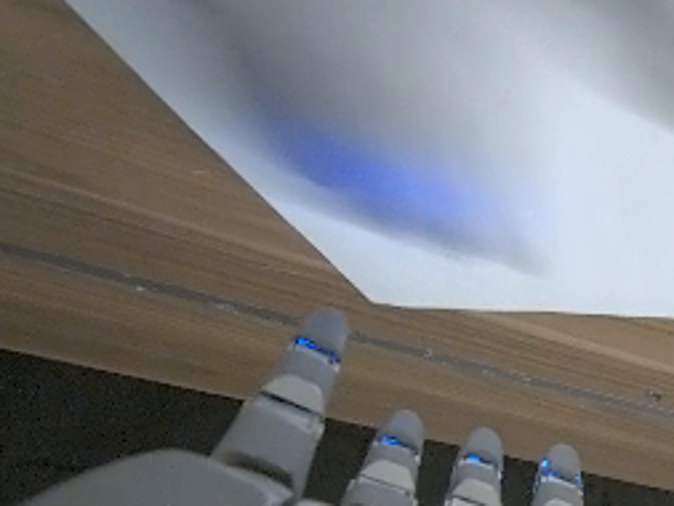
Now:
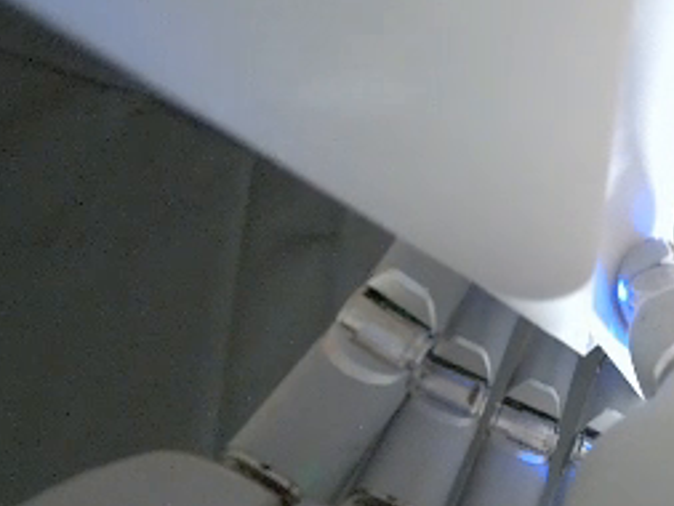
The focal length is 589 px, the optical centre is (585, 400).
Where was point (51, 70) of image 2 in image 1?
[80, 471]
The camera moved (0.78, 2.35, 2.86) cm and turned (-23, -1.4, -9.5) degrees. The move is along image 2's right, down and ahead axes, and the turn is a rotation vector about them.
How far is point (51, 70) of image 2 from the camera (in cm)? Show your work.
Match in image 1: (80, 471)
Lens distortion: small, but non-square pixels can throw off triangulation
Depth ≈ 52.6 cm
